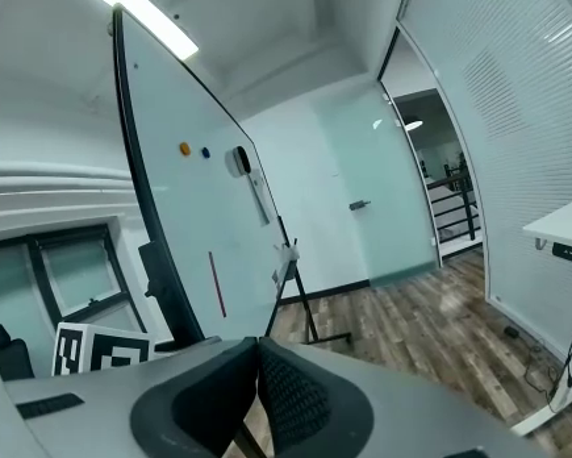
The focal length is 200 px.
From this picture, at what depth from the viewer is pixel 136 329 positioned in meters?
1.852

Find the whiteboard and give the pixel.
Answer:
[195,211]

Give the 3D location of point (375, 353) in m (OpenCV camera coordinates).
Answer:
(0.691, 0.907, 1.290)

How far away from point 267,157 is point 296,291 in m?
1.786

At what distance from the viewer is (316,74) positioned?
227.5 cm

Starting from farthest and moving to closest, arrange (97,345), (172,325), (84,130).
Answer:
(84,130), (172,325), (97,345)

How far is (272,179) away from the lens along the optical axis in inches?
96.62

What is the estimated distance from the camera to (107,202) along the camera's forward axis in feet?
5.539

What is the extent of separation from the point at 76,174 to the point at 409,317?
120.83 inches

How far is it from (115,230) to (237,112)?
223.8 centimetres

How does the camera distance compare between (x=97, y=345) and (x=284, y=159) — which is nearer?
(x=97, y=345)

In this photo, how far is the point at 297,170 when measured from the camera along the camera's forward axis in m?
2.378

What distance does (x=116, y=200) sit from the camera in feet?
5.939

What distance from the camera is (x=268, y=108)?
2.364m

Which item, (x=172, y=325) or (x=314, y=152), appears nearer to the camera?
(x=172, y=325)

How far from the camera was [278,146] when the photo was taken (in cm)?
239.3

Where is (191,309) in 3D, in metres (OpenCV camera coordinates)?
(-0.135, 0.117, 0.252)

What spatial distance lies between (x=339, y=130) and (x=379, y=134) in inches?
17.87
